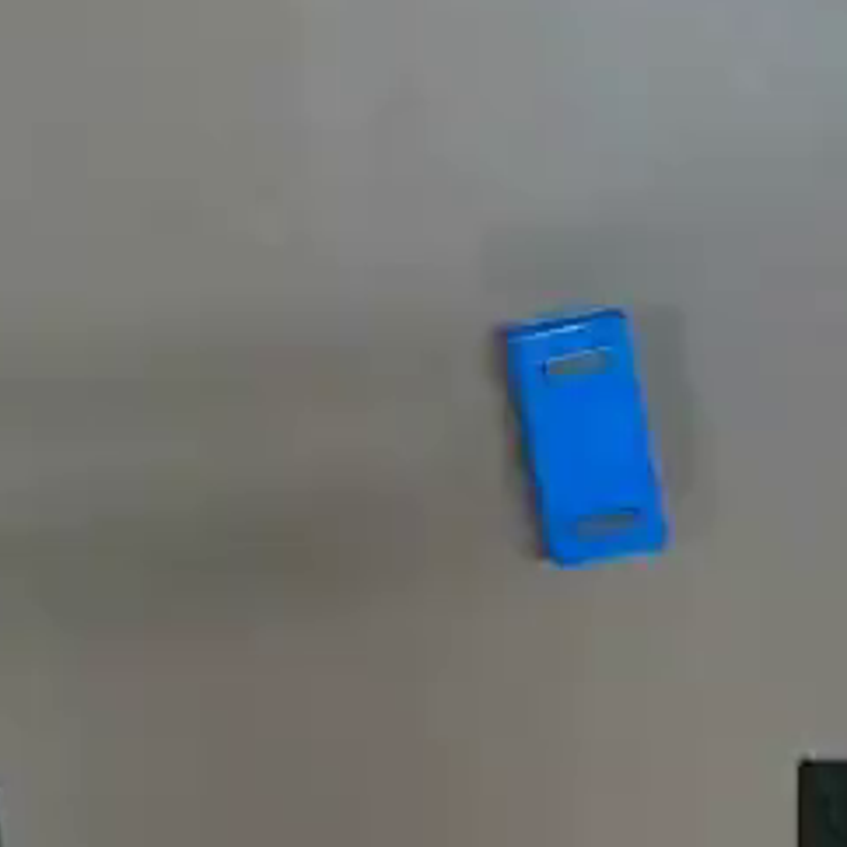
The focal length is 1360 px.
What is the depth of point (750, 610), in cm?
63.5
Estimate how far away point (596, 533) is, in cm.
59.8
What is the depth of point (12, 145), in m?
0.613
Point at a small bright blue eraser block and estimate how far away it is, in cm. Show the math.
Position in the image: (575, 386)
Edge pixels: (563, 318), (608, 558)
Size in pixels = sqrt((608 - 563)^2 + (558 - 318)^2) = 244 px
Physical size: about 10.9 cm
Distance from the camera = focal length * physical size / size in pixels = 1360 * 10.9 / 244 = 60.8 cm
